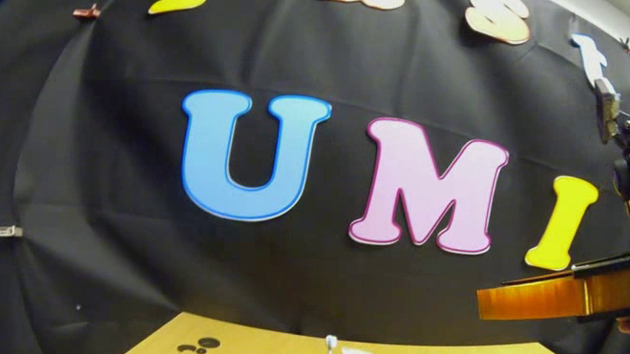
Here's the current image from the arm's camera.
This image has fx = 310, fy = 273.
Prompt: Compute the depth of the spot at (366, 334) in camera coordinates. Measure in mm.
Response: Approximately 699 mm

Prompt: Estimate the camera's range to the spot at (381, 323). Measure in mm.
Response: Approximately 688 mm

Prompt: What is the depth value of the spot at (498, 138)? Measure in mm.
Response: Approximately 643 mm

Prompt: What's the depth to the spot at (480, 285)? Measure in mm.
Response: Approximately 648 mm

